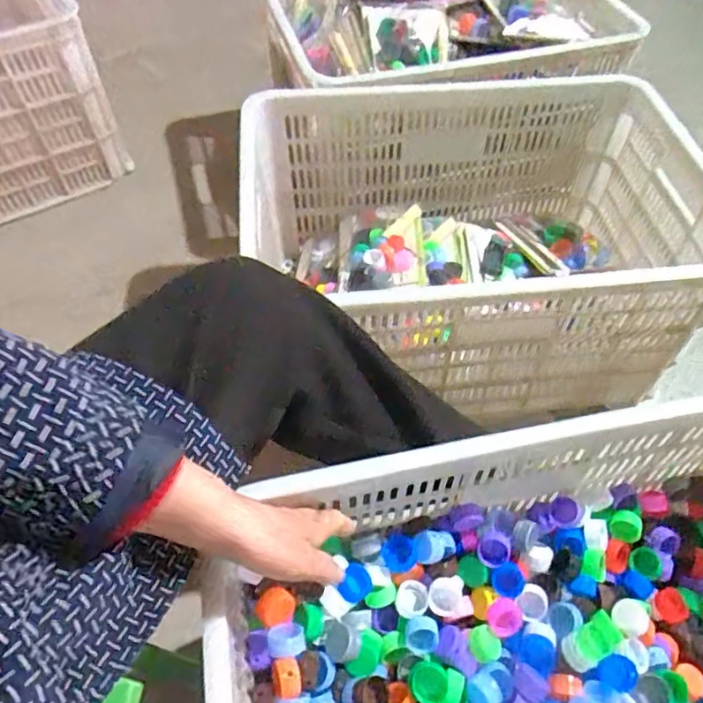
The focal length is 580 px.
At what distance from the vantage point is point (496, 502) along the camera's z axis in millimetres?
594

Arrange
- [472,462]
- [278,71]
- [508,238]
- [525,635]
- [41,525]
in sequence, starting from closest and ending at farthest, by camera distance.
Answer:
[41,525] < [472,462] < [525,635] < [508,238] < [278,71]

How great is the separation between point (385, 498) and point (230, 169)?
88.3 centimetres

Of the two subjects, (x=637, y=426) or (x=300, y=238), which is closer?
(x=637, y=426)

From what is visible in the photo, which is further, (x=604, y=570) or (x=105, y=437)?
(x=604, y=570)

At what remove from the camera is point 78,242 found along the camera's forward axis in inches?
45.29

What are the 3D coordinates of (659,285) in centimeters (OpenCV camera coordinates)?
(34.5, -7.4, 63.4)

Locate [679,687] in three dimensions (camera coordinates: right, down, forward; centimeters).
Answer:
(32.3, 33.0, 55.8)

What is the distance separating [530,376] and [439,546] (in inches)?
12.53

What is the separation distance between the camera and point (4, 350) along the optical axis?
1.079 ft

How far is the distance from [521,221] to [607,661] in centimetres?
68.1

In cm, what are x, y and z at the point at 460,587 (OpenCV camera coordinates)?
(11.0, 23.6, 57.8)

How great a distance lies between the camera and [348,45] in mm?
934

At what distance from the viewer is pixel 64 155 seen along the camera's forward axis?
1.10 m

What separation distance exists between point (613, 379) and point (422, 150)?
454 mm

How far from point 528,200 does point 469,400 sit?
44.6 centimetres

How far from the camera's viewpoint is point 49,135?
1.07m

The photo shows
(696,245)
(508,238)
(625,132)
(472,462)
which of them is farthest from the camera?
(508,238)

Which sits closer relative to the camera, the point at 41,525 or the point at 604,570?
the point at 41,525

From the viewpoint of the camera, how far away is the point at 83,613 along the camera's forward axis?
1.147 ft

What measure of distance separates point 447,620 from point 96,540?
353 millimetres

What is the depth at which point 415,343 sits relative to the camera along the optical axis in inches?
27.24

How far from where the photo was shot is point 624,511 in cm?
62.7
